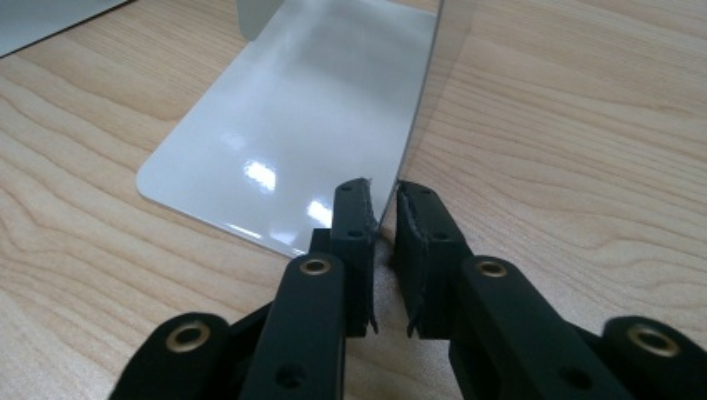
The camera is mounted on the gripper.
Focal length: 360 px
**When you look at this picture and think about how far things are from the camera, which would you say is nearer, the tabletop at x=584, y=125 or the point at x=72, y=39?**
The tabletop at x=584, y=125 is in front.

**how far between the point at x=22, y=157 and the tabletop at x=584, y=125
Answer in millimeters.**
Roughly 210 millimeters.

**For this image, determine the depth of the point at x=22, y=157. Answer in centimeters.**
13.1 centimeters.

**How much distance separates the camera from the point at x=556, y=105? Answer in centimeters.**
14.4 centimeters from the camera.

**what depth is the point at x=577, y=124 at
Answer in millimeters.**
That's 139 millimeters.

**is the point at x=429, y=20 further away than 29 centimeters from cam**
no

